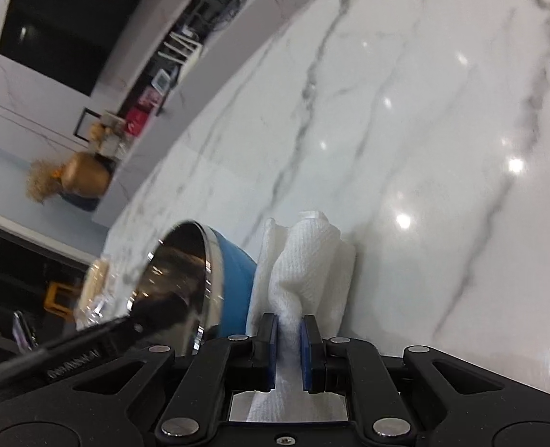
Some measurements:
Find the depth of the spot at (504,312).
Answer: 111 mm
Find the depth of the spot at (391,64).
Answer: 221 mm
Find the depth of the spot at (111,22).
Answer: 1339 mm
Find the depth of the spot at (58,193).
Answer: 2273 mm
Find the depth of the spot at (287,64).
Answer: 361 mm
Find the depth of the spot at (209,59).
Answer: 1369 mm
